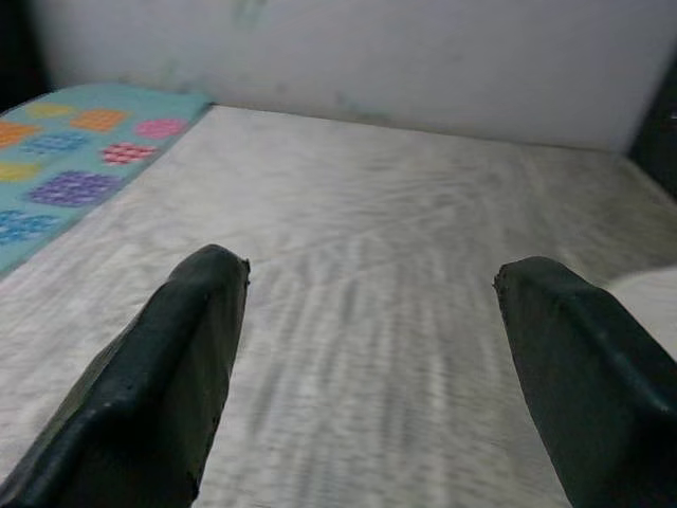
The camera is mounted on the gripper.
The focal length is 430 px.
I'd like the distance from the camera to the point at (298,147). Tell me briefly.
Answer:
The camera is 108.6 centimetres from the point at (298,147).
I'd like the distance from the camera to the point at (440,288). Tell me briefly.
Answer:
The camera is 68.6 centimetres from the point at (440,288).
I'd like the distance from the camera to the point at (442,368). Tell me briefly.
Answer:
The camera is 55.8 centimetres from the point at (442,368).
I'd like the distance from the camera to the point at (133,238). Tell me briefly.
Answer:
The camera is 73.5 centimetres from the point at (133,238).
